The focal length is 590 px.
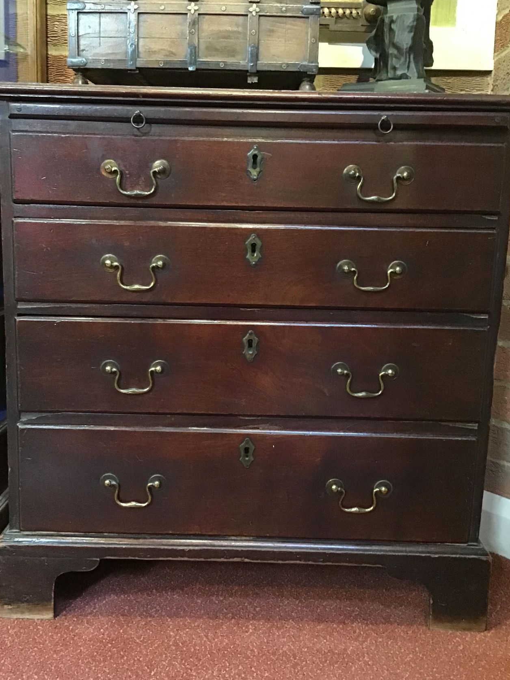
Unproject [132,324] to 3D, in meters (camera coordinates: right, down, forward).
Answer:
(-0.24, -0.03, 1.15)

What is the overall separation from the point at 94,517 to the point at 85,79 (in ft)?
3.11

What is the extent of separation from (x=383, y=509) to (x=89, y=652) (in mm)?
652

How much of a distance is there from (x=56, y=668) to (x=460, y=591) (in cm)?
82

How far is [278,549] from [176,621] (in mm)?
277

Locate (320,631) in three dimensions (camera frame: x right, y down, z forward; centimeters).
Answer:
(14, 61, 126)

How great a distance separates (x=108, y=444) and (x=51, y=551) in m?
0.26

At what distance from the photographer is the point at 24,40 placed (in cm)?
152

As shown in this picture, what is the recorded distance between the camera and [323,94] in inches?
41.1

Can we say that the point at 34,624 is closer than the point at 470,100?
No

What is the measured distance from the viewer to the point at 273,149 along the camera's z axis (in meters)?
1.08

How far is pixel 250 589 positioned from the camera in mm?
1381

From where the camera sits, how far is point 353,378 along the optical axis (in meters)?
1.17

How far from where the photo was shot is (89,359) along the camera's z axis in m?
1.17

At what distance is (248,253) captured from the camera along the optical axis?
1117 millimetres

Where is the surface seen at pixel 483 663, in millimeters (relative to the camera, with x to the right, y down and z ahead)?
(454, 641, 1185)

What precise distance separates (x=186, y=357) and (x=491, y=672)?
854 mm

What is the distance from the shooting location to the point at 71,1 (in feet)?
3.88

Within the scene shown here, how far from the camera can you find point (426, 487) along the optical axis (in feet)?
3.98
